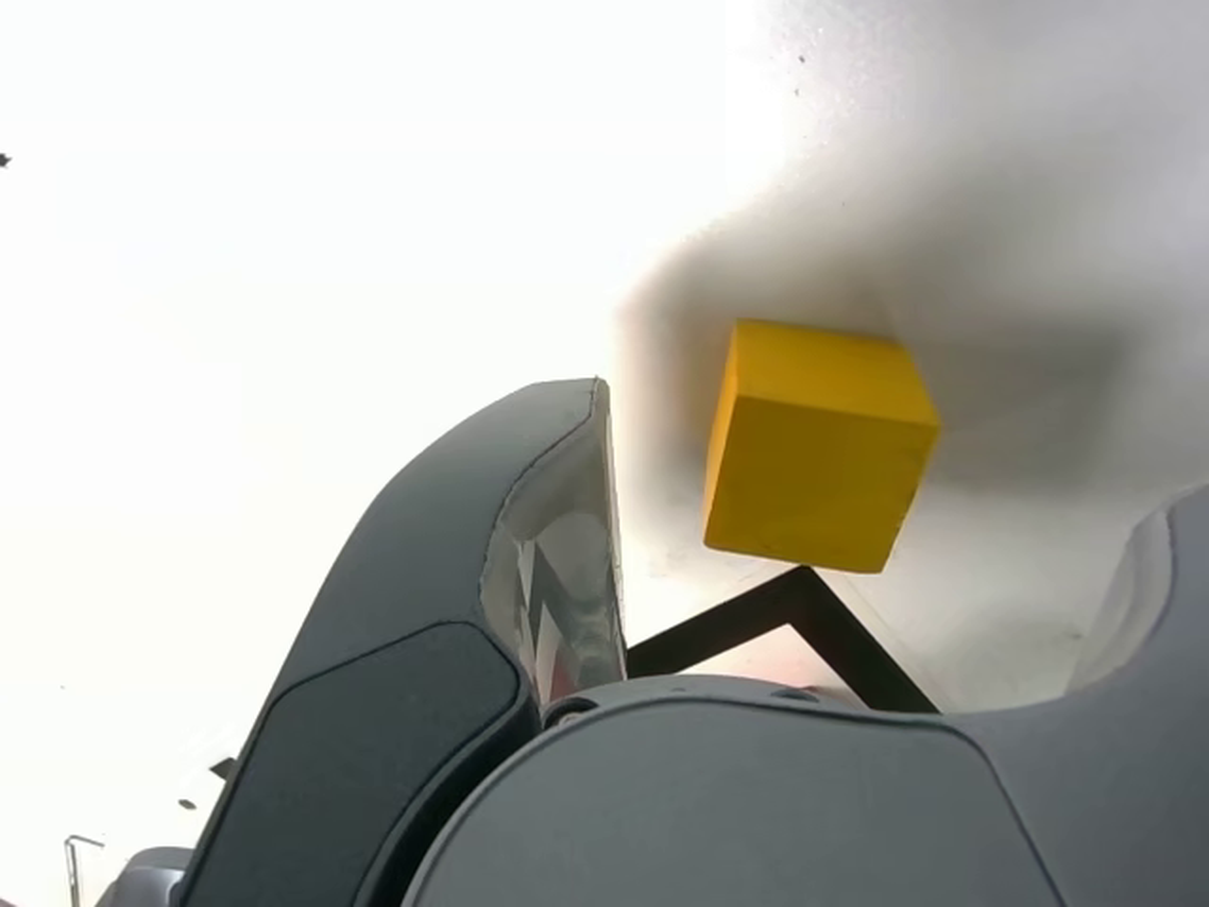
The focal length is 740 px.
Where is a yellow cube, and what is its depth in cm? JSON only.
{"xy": [824, 424], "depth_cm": 14.5}
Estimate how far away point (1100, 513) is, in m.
0.192
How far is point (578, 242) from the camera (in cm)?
17.3
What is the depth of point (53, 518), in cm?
25.7
